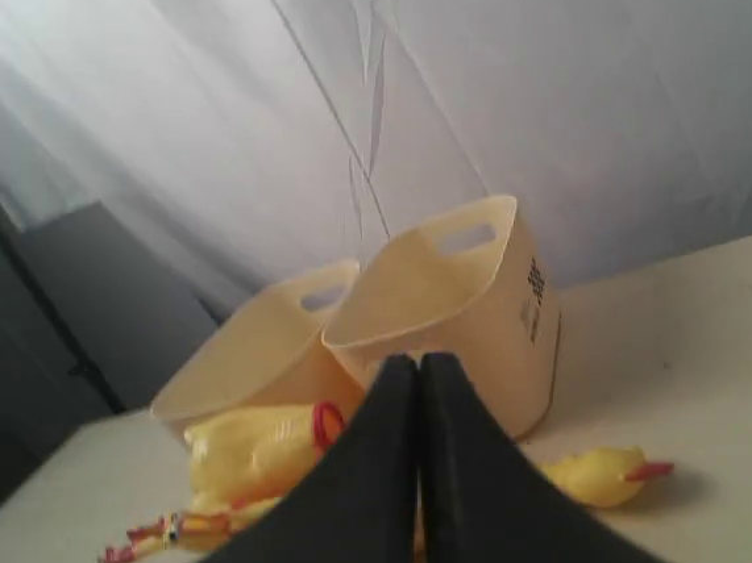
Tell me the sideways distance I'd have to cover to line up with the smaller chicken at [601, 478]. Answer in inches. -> Maybe 4.9in to the right.
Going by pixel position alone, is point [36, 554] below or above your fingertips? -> Point [36, 554] appears below the fingertips in the picture.
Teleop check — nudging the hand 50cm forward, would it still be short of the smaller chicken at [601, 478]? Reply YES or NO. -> NO
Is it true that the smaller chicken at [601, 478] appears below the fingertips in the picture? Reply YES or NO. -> YES.
